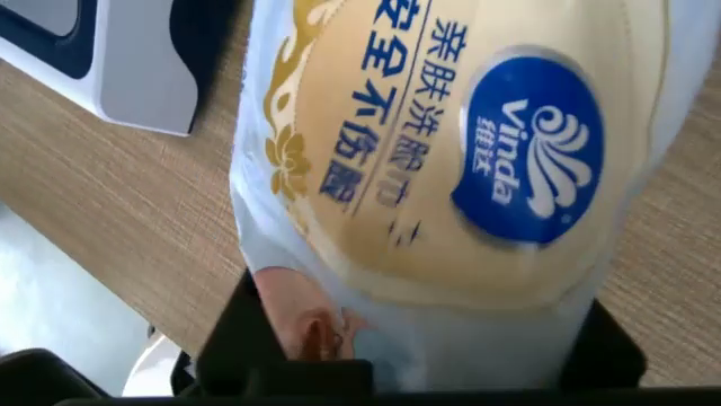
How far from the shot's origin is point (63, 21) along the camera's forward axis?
13.3 centimetres

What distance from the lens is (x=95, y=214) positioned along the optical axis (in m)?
0.208

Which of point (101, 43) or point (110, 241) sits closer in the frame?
point (101, 43)

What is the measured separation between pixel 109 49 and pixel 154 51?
0.016 m

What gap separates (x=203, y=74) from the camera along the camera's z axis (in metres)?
0.171

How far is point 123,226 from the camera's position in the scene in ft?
0.663

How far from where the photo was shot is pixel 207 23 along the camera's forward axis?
162 millimetres

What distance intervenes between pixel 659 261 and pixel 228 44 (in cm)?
19.3

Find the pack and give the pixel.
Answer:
(452, 169)

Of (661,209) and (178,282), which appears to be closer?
(661,209)

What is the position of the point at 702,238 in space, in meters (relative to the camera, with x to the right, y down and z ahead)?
(0.113, 0.012, 0.121)

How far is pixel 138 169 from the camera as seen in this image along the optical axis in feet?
0.631

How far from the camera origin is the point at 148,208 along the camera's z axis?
7.64 inches

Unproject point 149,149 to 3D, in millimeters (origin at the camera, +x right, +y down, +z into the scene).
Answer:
(-109, -28, 188)

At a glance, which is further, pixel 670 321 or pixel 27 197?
pixel 27 197

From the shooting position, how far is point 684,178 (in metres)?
0.120

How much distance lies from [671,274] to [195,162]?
0.200 metres

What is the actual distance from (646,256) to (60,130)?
0.945ft
